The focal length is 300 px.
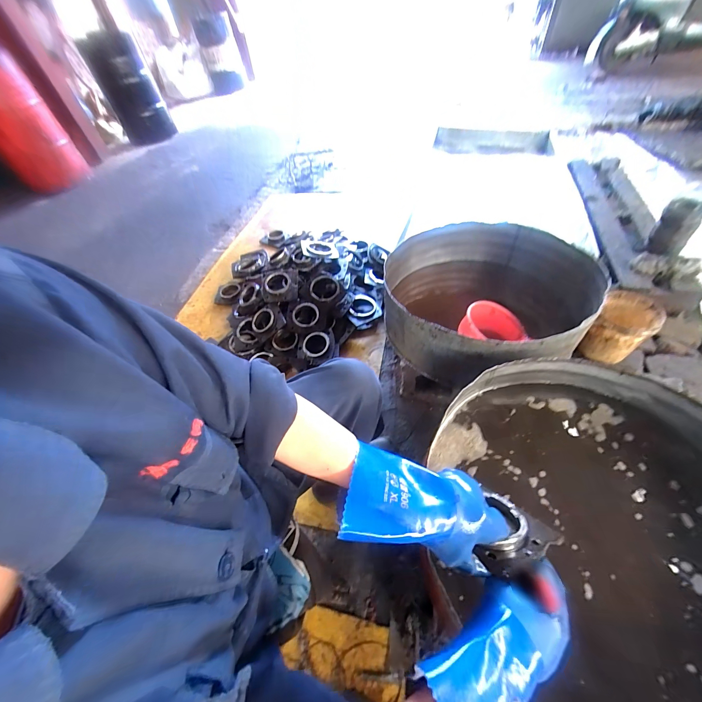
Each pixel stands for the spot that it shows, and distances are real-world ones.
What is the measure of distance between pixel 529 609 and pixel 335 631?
0.529 meters

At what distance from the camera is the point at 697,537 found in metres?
0.474

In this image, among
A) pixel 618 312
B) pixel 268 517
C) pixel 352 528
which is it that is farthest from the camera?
pixel 618 312

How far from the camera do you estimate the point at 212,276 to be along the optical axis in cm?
163.6

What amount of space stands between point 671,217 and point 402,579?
1523mm

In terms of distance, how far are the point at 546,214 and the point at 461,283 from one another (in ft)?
3.877

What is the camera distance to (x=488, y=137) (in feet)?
5.892

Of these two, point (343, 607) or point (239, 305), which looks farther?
point (239, 305)

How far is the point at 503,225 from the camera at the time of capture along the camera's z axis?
987mm

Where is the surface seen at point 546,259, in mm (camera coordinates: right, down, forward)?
(617, -288, 935)

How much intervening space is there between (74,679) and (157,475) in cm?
11.1

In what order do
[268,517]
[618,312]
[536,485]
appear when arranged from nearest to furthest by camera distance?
[268,517] → [536,485] → [618,312]

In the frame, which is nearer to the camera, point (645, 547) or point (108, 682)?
point (108, 682)

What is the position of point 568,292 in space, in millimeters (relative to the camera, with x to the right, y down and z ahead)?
(663, -179, 904)

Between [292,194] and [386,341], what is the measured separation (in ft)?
5.238

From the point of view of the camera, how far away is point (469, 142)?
6.088 ft

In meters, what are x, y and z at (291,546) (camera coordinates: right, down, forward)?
(-0.106, 0.345, 0.525)

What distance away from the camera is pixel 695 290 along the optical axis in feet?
3.353

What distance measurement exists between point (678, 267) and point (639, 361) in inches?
16.72

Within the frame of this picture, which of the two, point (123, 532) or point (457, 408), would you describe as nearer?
point (123, 532)

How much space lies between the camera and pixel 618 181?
4.889 feet

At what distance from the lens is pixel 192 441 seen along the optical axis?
0.809 feet

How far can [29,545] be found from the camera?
0.147 meters
